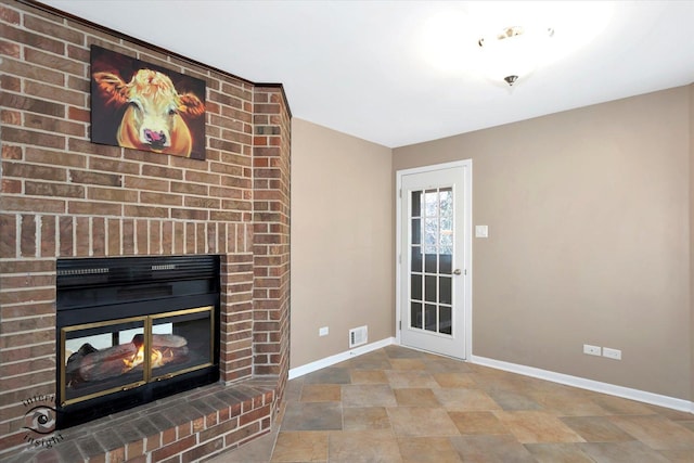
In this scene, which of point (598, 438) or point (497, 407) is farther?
point (497, 407)

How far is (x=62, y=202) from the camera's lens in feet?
5.96

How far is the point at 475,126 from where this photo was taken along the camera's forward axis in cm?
366

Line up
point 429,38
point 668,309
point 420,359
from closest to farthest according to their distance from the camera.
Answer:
1. point 429,38
2. point 668,309
3. point 420,359

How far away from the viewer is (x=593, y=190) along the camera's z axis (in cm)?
305

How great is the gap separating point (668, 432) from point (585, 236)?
148 cm

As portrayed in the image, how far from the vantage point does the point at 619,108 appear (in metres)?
2.95

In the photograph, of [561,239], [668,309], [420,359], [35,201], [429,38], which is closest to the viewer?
[35,201]

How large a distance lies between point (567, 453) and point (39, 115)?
3449mm

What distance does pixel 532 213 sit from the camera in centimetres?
340

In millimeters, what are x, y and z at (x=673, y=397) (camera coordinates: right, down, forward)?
(2457, 1247, 2688)

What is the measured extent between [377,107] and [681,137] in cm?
232

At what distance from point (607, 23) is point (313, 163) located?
241 cm

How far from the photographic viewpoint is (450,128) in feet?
12.3

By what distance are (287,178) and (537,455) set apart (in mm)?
2685

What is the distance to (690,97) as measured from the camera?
8.68 ft

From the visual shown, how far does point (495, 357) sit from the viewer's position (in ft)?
11.8

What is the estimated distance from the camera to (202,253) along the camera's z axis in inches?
93.2

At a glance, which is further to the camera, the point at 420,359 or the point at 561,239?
the point at 420,359

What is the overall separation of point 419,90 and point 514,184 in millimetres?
1453

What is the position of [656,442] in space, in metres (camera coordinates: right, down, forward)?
(1.96, 1.34, 2.26)

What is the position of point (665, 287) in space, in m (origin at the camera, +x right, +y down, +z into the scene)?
(2.43, 0.43, 2.73)
